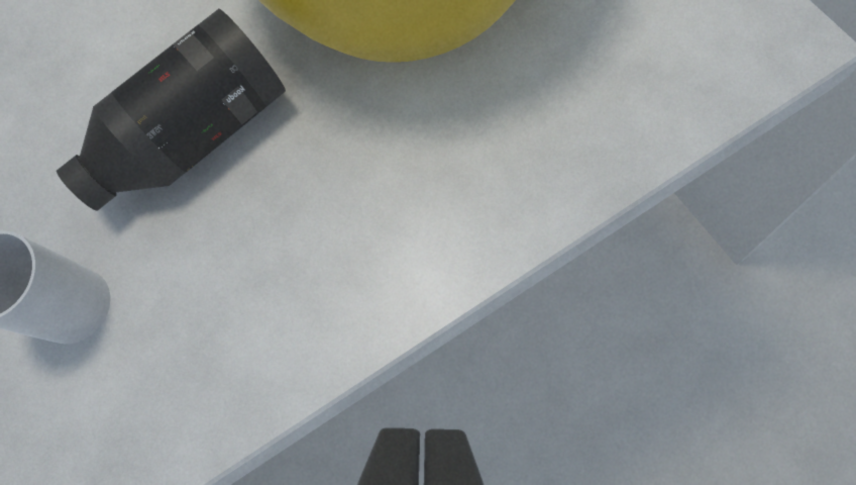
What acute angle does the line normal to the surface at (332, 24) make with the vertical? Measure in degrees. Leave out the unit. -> 80
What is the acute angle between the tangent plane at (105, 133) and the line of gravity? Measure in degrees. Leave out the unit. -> 57
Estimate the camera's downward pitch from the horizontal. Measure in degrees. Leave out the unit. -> 70
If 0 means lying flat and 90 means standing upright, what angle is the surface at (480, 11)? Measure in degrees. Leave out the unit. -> 75
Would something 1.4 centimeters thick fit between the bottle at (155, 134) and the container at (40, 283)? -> yes
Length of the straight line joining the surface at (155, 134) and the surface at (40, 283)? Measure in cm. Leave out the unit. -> 9.3
